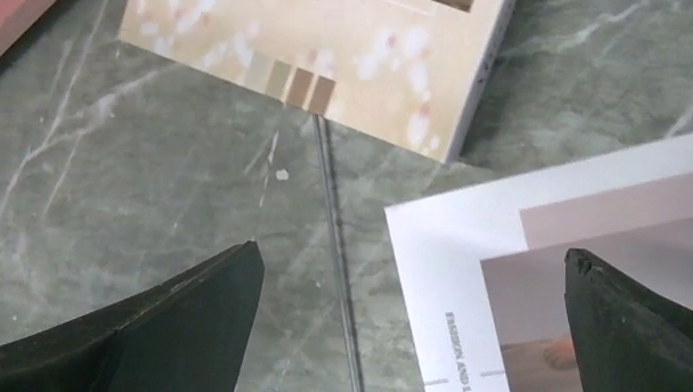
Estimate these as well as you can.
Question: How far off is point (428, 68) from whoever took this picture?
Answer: 0.228 m

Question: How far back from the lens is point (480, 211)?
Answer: 0.231 m

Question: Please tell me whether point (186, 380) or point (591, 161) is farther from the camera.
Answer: Point (591, 161)

